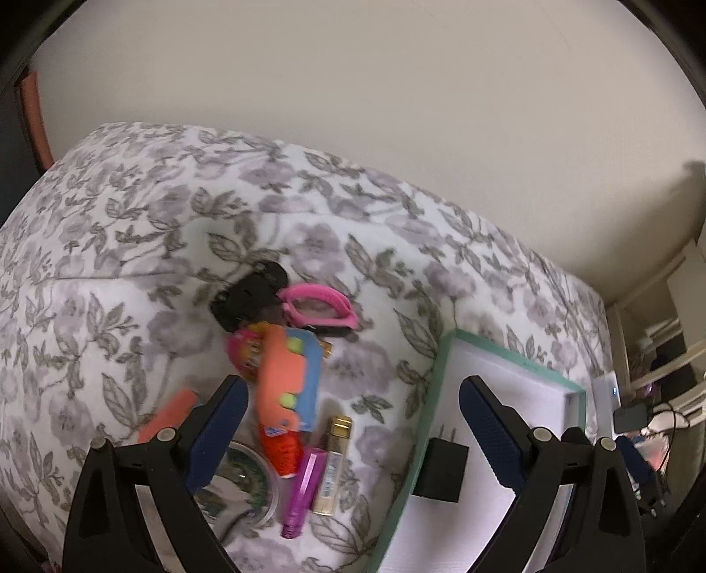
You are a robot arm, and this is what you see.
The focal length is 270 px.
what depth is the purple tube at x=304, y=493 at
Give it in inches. Measured from the camera, the purple tube at x=304, y=493 is 6.1 inches away.
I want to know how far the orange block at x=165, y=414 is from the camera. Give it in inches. The orange block at x=165, y=414 has a depth from the camera of 6.1 inches.
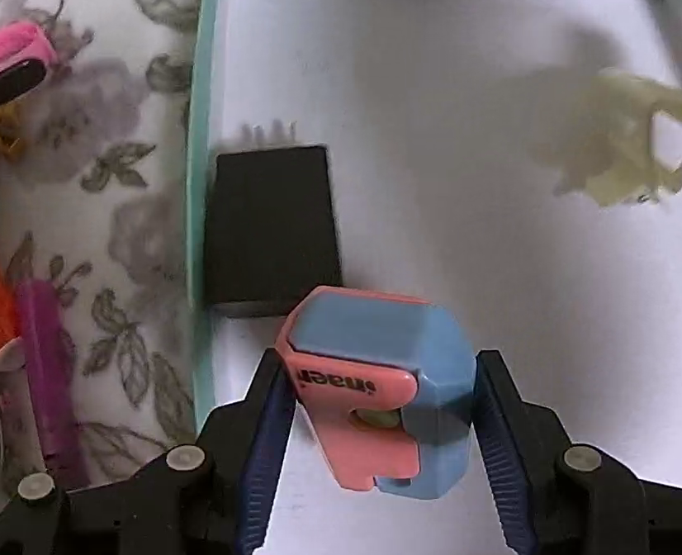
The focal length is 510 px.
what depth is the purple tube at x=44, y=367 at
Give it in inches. Measured from the camera, the purple tube at x=44, y=367 is 6.4 inches away.
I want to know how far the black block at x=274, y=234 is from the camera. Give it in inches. The black block at x=274, y=234 has a depth from the camera of 6.0 inches.
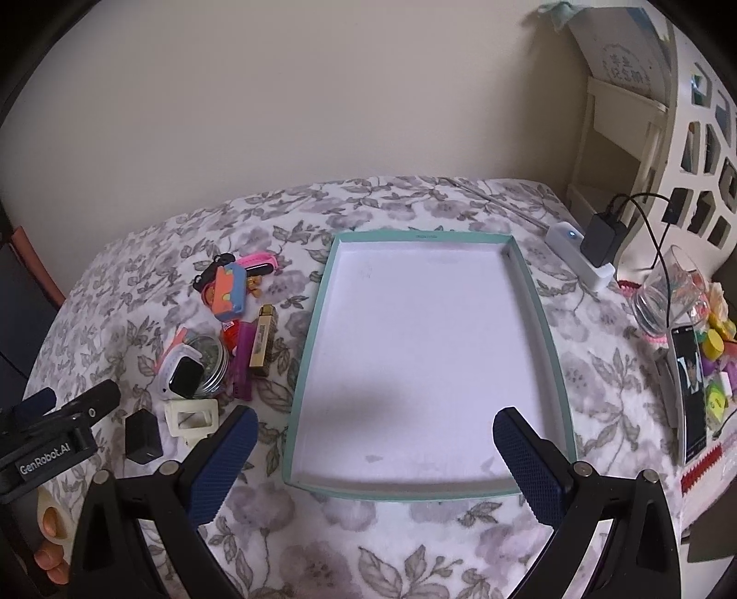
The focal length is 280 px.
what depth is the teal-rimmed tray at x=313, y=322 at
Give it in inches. Measured from the camera, the teal-rimmed tray at x=313, y=322 is 10.5 inches away.
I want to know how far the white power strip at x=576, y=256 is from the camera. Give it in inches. The white power strip at x=576, y=256 has a depth from the camera of 12.0 inches.
